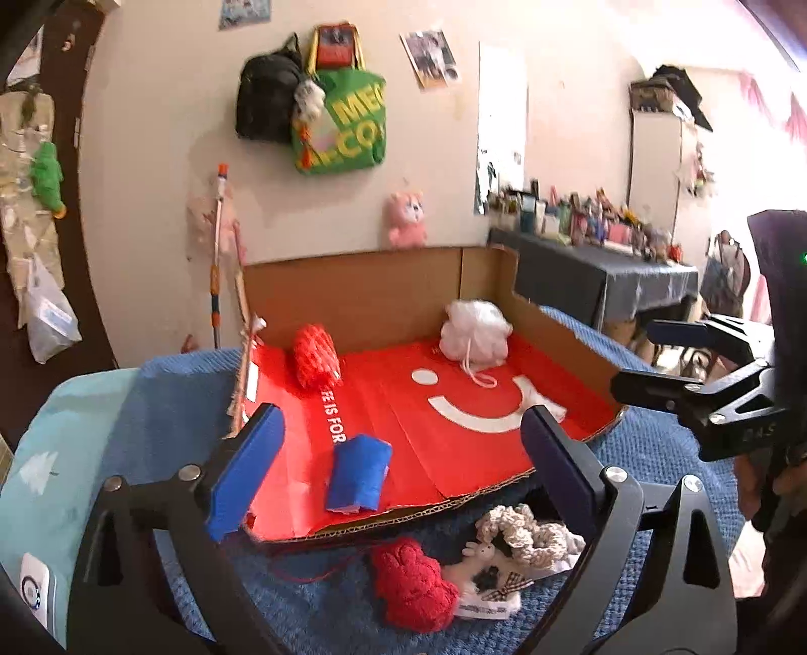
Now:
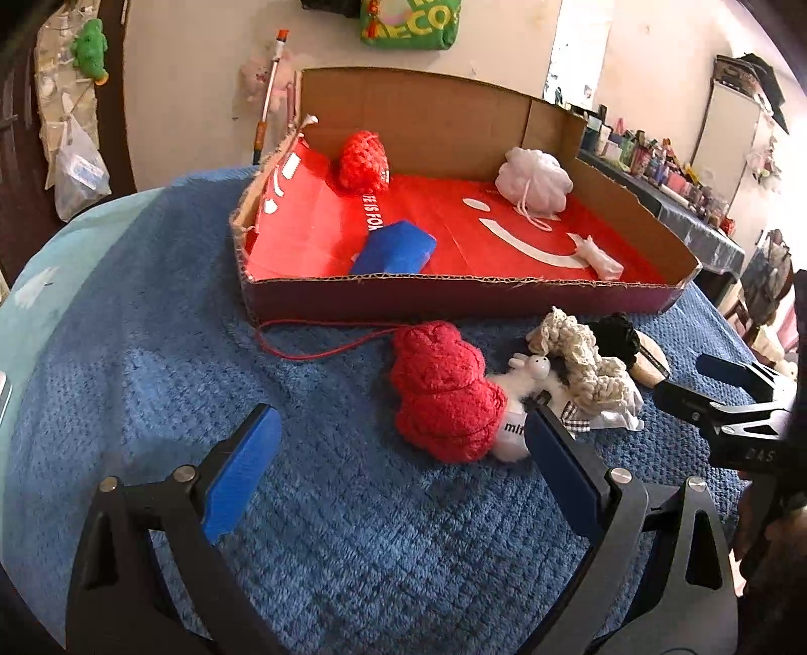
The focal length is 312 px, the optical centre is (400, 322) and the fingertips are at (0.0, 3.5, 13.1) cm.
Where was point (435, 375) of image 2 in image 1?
[405, 590]
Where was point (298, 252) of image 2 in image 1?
[282, 491]
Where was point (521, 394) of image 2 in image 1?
[474, 574]
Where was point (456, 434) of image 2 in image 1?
[425, 620]
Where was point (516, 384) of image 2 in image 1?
[469, 568]
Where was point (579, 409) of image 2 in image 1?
[520, 576]
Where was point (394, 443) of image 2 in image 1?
[388, 624]
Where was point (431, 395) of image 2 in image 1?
[405, 602]
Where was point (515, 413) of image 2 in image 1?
[468, 593]
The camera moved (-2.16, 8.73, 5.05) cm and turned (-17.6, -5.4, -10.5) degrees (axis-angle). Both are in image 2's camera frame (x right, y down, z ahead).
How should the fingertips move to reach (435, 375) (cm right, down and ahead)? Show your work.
In image 1: (405, 590)
Lens distortion: too large to triangulate
Estimated depth ≈ 12.4 cm
Right of the camera = (x - centre x) × depth / focal length = (435 - 400) × 12.4 / 312 = 1.4 cm
Down from the camera = (y - centre y) × depth / focal length = (375 - 322) × 12.4 / 312 = 2.1 cm
Offset = (right, down, depth) - fingertips = (1.4, 2.1, 12.4) - (0.0, 3.5, 13.1) = (1.4, -1.4, -0.7) cm
Between the fingers? maybe
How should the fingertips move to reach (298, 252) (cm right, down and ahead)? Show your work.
In image 1: (282, 491)
Lens distortion: too large to triangulate
Estimated depth ≈ 18.3 cm
Right of the camera ≈ -6.3 cm
Down from the camera ≈ -4.3 cm
Offset = (right, down, depth) - fingertips = (-6.3, -4.3, 18.3) - (0.0, 3.5, 13.1) = (-6.3, -7.8, 5.2) cm
Between the fingers? no
